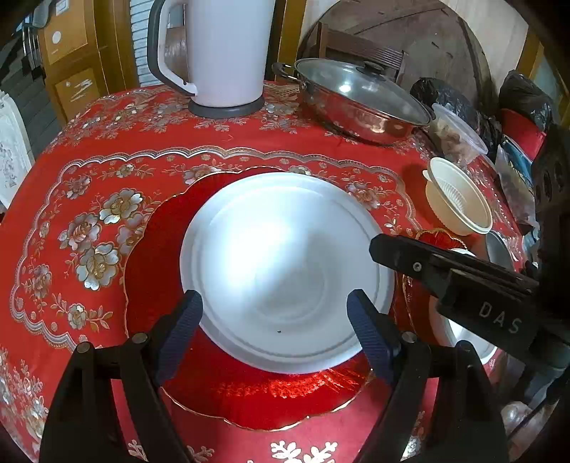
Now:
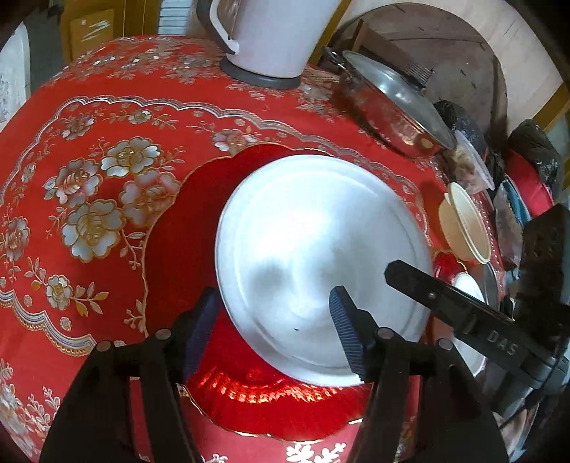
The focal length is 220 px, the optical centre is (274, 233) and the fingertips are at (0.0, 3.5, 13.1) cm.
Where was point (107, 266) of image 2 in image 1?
[111, 292]
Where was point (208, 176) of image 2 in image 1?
[169, 211]
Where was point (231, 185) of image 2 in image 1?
[189, 215]
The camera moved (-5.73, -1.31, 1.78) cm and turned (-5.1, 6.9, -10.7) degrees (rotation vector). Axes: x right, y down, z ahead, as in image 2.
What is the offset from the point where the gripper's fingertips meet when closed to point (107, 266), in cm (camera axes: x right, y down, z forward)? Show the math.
Same point in image 1: (111, 292)
Lens distortion: too large to triangulate
Depth by eye ≈ 12.7 cm
Right of the camera ≈ -12.3 cm
Down from the camera ≈ 2.5 cm
From the fingertips = (right, down, depth) - fingertips = (-12.3, 2.5, 12.7) - (0.0, 3.5, 13.1) = (-12.3, -1.0, -0.4) cm
Between the fingers? no
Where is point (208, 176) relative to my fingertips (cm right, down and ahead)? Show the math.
Same point in image 1: (169, 211)
Lens distortion: too large to triangulate
Depth by eye ≈ 13.1 cm
Right of the camera ≈ -4.1 cm
Down from the camera ≈ -3.6 cm
From the fingertips = (right, down, depth) - fingertips = (-4.1, -3.6, 13.1) - (0.0, 3.5, 13.1) = (-4.1, -7.1, 0.0) cm
Between the fingers? no
